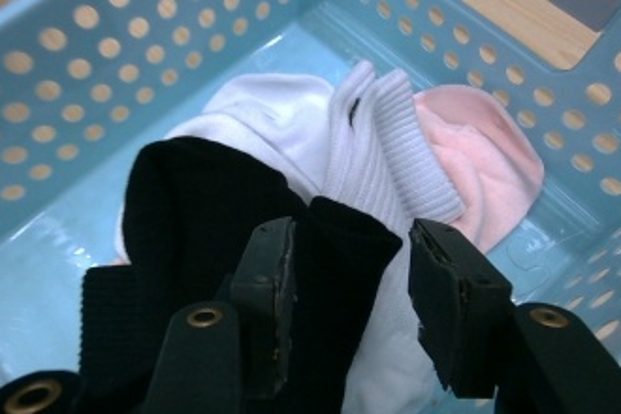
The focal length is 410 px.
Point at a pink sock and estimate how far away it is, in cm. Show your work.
Pixel: (484, 160)
Opposite edges: (462, 85), (509, 232)
Size in pixels = √((509 − 462)² + (232 − 85)²) = 154 px
Physical size ≈ 7.2 cm
Distance from the camera = focal length × physical size ÷ size in pixels = 410 × 7.2 ÷ 154 = 19.2 cm
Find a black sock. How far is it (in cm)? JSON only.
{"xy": [192, 217], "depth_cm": 17.3}
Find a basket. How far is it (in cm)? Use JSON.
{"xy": [61, 85], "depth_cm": 16.7}
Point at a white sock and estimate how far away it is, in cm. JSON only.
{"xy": [390, 132], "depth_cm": 16.8}
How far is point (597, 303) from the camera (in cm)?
12.7
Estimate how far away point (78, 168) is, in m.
0.20
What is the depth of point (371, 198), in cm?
13.6
